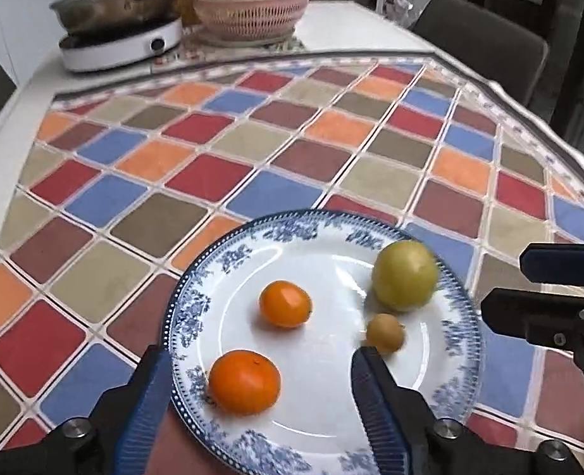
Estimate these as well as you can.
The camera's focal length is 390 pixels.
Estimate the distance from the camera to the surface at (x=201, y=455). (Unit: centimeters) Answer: 19.7
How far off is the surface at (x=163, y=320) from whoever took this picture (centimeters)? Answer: 24.6
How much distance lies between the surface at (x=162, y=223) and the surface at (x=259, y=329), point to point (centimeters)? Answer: 14.0
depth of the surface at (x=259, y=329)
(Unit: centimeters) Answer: 25.6
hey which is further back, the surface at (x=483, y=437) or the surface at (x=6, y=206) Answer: surface at (x=6, y=206)
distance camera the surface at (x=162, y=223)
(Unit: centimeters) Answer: 33.1
